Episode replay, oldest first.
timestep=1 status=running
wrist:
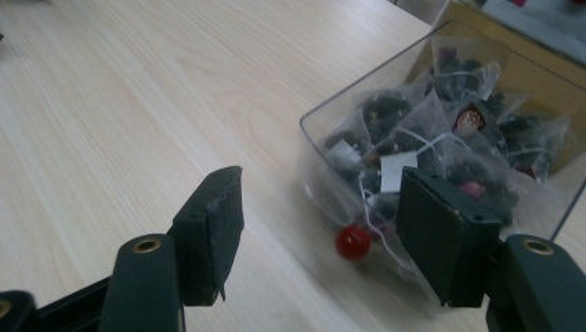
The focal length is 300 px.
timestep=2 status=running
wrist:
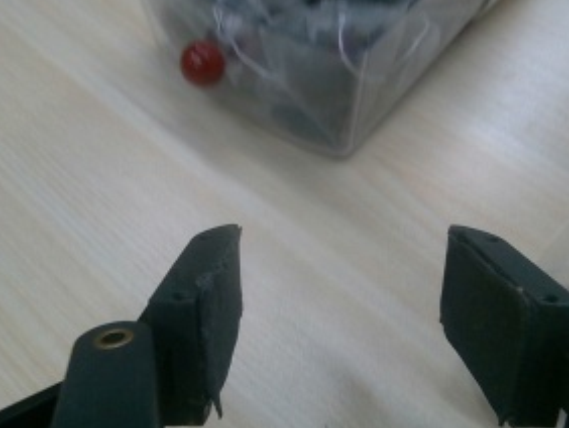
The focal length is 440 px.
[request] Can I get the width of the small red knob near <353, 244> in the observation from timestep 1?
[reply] Approx. 1.7 cm.
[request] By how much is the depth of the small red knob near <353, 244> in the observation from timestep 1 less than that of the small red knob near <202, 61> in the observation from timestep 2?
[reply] 2.2 cm.
